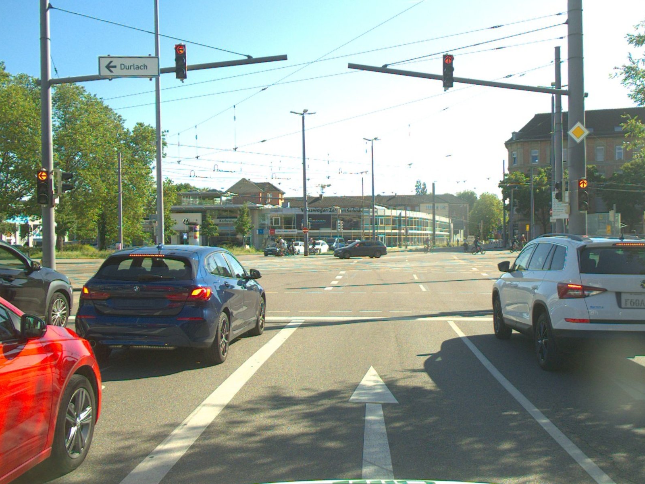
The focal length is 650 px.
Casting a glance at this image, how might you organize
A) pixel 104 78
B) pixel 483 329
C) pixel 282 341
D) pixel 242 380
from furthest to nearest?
pixel 104 78 > pixel 483 329 > pixel 282 341 > pixel 242 380

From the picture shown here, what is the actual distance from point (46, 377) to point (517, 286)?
7213mm

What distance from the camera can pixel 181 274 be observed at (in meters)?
8.43

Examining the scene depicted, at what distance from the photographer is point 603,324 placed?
7001mm

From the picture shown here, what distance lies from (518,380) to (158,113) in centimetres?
1954

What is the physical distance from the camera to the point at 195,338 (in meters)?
7.89

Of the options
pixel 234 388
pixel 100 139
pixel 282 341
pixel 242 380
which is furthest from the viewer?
pixel 100 139

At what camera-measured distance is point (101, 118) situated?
265 ft

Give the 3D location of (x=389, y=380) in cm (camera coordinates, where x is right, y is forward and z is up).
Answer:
(76, 739, -150)

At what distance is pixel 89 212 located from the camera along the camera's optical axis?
76720 mm

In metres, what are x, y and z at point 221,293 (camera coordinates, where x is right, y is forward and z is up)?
(-1.26, 8.24, -0.61)

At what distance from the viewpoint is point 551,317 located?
761cm

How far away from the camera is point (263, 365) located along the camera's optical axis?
8303mm

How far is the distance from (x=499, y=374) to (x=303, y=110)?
58853 millimetres

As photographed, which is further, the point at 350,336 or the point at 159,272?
the point at 350,336

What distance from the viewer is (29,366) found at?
374 cm

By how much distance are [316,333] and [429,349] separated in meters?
2.32

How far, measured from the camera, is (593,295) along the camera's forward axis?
7.29 meters

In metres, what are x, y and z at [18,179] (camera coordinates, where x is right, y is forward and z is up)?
(-35.91, 78.44, 7.01)

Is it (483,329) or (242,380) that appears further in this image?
(483,329)

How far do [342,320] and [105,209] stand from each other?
72576 mm

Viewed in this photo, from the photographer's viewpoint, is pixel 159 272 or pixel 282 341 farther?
pixel 282 341

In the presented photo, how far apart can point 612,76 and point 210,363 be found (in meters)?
7.54
